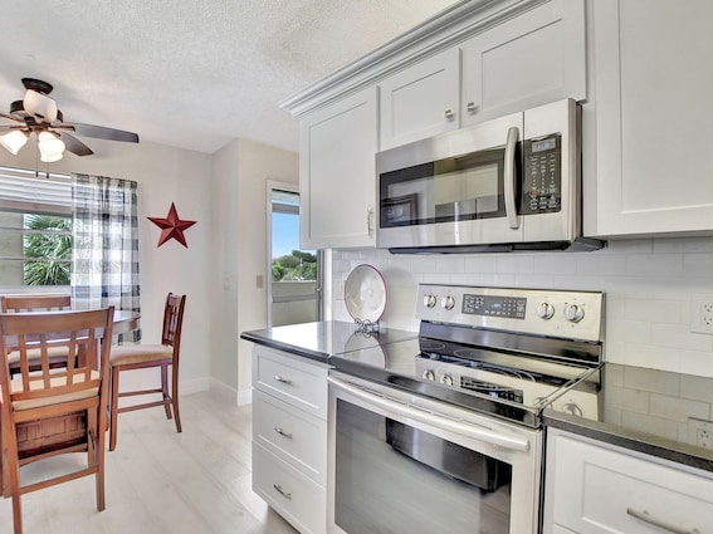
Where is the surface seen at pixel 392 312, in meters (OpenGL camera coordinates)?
(0.19, -0.24, -2.09)

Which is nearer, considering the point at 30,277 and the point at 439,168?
the point at 439,168

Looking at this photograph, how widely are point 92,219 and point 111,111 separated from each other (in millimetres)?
910

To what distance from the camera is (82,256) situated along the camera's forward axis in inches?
126

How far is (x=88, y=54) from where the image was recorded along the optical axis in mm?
2112

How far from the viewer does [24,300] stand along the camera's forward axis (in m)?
2.80

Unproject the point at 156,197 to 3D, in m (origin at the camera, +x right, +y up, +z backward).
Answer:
(-1.85, 0.64, -3.63)

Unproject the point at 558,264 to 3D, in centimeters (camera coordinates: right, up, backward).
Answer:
(79, 1, -154)

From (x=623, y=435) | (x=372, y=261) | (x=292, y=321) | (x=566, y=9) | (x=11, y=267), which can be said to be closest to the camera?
(x=623, y=435)

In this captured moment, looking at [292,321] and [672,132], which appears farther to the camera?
[292,321]

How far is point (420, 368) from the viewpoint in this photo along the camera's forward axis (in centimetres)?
133

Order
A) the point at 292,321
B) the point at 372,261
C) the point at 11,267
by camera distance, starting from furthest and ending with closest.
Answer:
the point at 292,321
the point at 11,267
the point at 372,261

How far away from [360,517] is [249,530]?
734mm

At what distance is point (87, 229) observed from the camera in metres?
3.21

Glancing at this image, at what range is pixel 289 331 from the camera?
2050 mm

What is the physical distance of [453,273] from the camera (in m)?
1.85

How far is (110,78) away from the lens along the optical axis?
2383 mm

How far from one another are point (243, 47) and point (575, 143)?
1727 millimetres

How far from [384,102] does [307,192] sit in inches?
26.2

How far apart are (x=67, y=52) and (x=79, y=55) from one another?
0.18 feet

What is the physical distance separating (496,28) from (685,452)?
4.53ft

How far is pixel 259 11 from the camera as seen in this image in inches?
70.6
